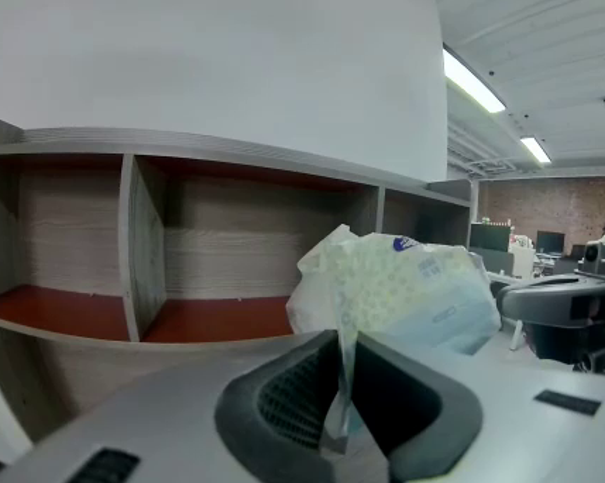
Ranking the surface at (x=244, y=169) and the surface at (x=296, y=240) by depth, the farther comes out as the surface at (x=296, y=240).
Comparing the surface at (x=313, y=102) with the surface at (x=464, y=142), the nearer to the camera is the surface at (x=313, y=102).
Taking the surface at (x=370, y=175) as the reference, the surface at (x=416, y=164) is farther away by 6.7 cm.
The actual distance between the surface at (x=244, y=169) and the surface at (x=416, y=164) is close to 42.1 cm.
